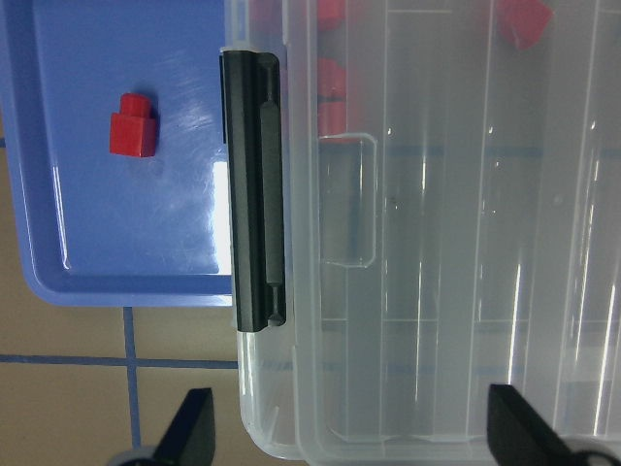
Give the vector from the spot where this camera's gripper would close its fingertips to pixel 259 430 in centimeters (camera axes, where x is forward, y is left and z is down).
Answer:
(17.1, 5.3, 8.8)

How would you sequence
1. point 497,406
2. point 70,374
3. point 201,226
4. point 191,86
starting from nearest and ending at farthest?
point 497,406
point 191,86
point 201,226
point 70,374

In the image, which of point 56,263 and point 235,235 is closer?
point 235,235

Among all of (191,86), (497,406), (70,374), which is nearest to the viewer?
(497,406)

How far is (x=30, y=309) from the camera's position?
0.49 metres

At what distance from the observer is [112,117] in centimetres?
41.7

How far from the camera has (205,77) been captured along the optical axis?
434mm

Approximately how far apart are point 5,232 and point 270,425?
352mm

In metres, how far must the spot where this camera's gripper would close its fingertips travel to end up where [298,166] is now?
0.18

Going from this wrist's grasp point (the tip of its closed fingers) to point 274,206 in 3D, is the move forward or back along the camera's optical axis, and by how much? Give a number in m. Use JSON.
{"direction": "forward", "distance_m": 0.139}

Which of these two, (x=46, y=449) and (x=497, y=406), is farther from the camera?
(x=46, y=449)

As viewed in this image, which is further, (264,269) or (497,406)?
(264,269)

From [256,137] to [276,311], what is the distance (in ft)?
0.39

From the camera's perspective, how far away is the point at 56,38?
42.7 centimetres

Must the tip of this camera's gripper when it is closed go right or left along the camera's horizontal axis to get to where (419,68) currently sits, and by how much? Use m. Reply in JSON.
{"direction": "right", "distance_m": 0.087}

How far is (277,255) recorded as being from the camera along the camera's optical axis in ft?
1.00

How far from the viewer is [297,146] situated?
30.2cm

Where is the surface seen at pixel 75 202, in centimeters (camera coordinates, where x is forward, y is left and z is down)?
(46.3, 24.7, -3.1)

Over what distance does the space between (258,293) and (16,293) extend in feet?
1.11

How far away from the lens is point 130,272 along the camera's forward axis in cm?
47.9

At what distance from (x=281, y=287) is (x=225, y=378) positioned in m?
0.24

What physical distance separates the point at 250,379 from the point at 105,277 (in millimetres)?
240

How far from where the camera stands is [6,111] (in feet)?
1.37

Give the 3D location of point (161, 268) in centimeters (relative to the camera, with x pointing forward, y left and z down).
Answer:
(47.8, 16.3, 3.9)

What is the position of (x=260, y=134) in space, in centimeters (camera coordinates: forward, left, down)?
(28.6, 3.5, -6.2)

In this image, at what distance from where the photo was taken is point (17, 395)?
51.6cm

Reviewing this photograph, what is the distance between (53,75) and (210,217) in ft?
0.67
